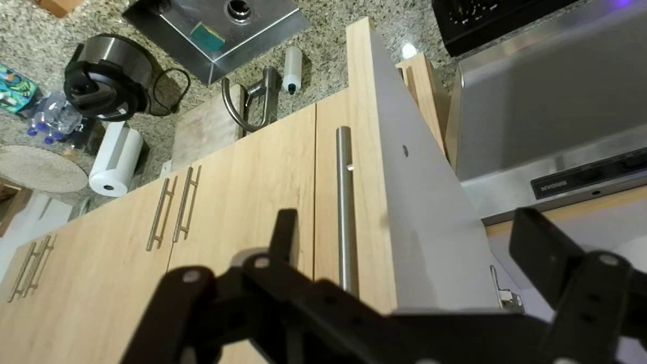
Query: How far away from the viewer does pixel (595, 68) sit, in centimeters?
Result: Roughly 44.3 centimeters.
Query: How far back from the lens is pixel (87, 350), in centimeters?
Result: The depth is 89.6 centimeters.
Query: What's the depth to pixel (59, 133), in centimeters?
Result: Looks like 153.0 centimeters.
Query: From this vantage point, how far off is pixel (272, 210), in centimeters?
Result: Looks like 77.0 centimeters.
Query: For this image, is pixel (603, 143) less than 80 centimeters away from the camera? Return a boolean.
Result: true
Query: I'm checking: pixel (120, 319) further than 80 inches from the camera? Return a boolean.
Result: false
